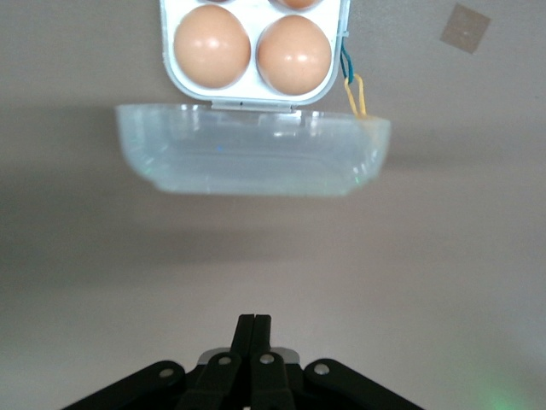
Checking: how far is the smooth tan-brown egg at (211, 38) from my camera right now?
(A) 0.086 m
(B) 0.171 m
B

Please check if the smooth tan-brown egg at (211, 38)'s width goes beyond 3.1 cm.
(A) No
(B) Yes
B

